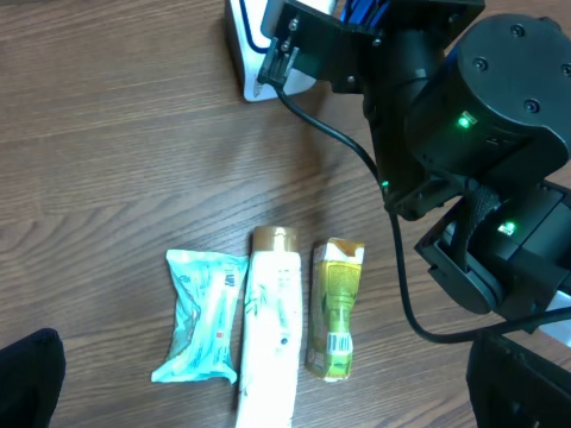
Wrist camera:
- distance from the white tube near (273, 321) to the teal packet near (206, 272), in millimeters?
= 81
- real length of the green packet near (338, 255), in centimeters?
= 13.3
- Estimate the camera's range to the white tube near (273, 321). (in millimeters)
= 370
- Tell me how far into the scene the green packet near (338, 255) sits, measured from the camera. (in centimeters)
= 37.8
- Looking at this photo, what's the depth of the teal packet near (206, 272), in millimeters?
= 384
